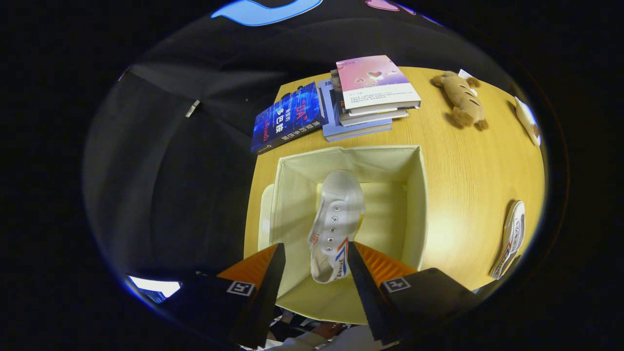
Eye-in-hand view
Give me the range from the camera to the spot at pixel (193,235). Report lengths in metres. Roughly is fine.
It's 0.53 metres away.

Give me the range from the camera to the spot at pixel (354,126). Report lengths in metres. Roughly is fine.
It's 0.34 metres away.

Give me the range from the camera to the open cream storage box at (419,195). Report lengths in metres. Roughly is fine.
It's 0.17 metres away.

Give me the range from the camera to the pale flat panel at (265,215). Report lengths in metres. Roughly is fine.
It's 0.46 metres away.

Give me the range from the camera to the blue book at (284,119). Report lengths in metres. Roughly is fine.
It's 0.42 metres away.

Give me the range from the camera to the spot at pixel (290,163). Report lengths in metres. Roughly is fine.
It's 0.24 metres away.

